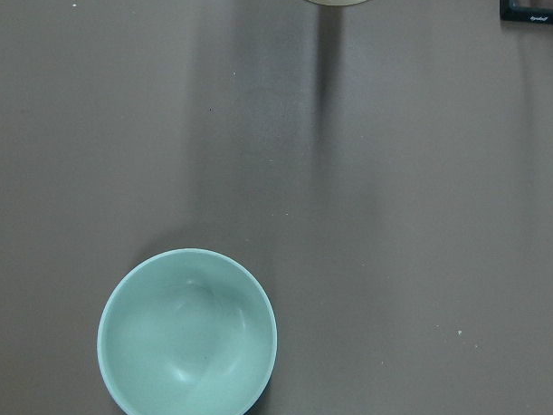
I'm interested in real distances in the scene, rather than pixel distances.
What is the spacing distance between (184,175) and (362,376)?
0.793 ft

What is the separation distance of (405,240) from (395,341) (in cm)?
8.9

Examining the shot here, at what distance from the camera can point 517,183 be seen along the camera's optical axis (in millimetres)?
393

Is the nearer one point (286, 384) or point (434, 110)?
point (286, 384)

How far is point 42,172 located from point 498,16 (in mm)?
476

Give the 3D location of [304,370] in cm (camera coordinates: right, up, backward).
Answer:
(2.4, -14.1, -36.4)

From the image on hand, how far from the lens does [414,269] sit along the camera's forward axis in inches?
14.91

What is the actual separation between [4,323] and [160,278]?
0.15 meters

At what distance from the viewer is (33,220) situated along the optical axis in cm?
38.7

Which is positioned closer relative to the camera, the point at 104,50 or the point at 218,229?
the point at 218,229

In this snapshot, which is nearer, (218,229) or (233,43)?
(218,229)

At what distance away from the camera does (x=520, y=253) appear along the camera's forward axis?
15.00 inches

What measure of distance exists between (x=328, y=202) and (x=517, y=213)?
0.17 metres

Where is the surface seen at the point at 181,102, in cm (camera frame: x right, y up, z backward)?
(-9.3, 10.2, -40.9)

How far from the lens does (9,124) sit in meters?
0.41

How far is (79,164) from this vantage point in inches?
15.65

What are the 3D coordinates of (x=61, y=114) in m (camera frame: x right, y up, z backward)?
(-0.209, 0.091, -0.407)

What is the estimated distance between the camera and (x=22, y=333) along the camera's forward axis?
369mm

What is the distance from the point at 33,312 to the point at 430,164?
0.39m

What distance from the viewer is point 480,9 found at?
0.43 meters

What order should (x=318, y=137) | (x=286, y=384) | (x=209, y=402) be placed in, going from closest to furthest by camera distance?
(x=209, y=402) → (x=286, y=384) → (x=318, y=137)

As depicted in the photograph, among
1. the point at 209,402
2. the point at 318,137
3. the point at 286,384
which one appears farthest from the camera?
the point at 318,137

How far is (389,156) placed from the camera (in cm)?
39.8
